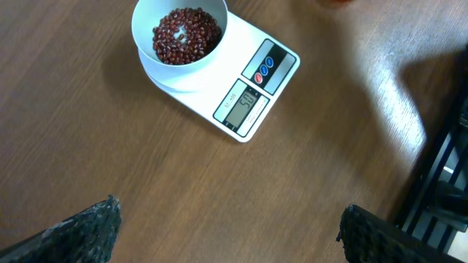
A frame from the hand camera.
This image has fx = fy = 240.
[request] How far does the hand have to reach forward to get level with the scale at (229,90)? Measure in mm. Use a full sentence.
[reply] The forward offset of the scale at (229,90) from the gripper's fingertips along the gripper's pointing direction is 258 mm.
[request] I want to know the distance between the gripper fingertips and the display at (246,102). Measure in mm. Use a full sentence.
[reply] The distance separating the display at (246,102) from the fingertips is 254 mm.
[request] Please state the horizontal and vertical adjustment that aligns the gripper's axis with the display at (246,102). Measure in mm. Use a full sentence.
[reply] The in-plane displacement from the gripper axis to the display at (246,102) amounts to 17 mm right and 39 mm down.
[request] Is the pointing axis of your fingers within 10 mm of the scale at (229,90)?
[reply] no
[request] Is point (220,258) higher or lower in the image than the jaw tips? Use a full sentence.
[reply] Point (220,258) is lower in the image.
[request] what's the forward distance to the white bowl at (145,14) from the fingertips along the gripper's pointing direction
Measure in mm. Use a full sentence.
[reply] The remaining forward travel before the fingers are even with the white bowl at (145,14) is 271 mm.
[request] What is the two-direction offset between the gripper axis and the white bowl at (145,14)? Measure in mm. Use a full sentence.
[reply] The alignment correction needed for the white bowl at (145,14) in the end effector's frame is 116 mm left and 75 mm up.
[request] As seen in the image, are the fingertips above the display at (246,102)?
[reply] No.
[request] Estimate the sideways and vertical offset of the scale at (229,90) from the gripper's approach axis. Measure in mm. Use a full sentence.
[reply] The sideways and vertical offset from the gripper's axis to the scale at (229,90) is 6 mm left and 24 mm down.
